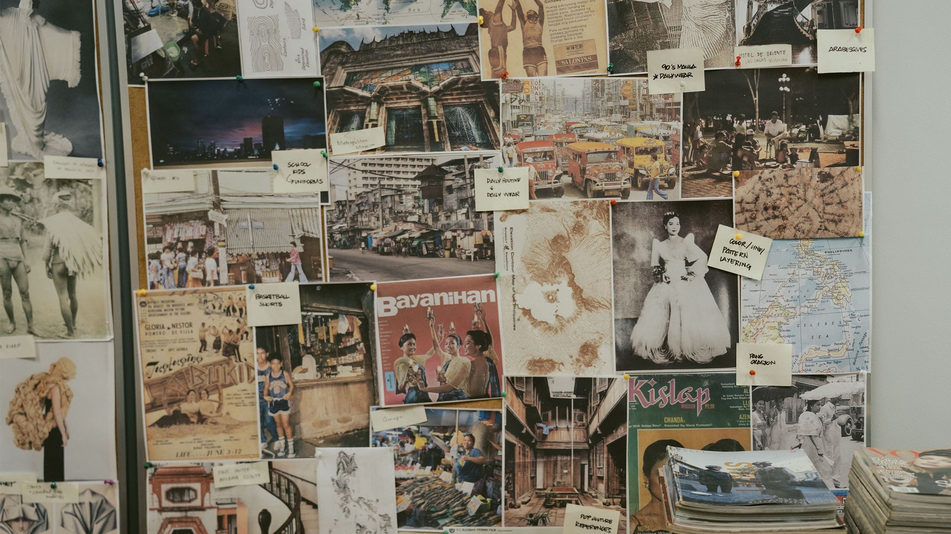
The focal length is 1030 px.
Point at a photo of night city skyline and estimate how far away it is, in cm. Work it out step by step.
Position in the image: (232, 120)
Edges: (149, 126), (324, 114)
Span in pixels = √((324 - 149)² + (126 - 114)²) = 175 px
Real span ≈ 30.5 cm
Distance = focal length × real span / span in pixels = 1030 × 30.5 / 175 = 179.5 cm
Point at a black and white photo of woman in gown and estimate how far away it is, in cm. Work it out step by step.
Position in the image: (672, 289)
Edges: (661, 205), (681, 367)
Span in pixels = √((681 - 661)² + (367 - 205)²) = 163 px
Real span ≈ 28.1 cm
Distance = focal length × real span / span in pixels = 1030 × 28.1 / 163 = 177.6 cm
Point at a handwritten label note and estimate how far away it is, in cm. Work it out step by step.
Position in the image: (739, 252)
Edges: (712, 245), (767, 259)
Span in pixels = √((767 - 712)² + (259 - 245)²) = 57 px
Real span ≈ 9.6 cm
Distance = focal length × real span / span in pixels = 1030 × 9.6 / 57 = 173.5 cm
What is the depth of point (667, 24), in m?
1.736
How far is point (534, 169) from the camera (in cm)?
177.2
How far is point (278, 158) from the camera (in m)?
1.787
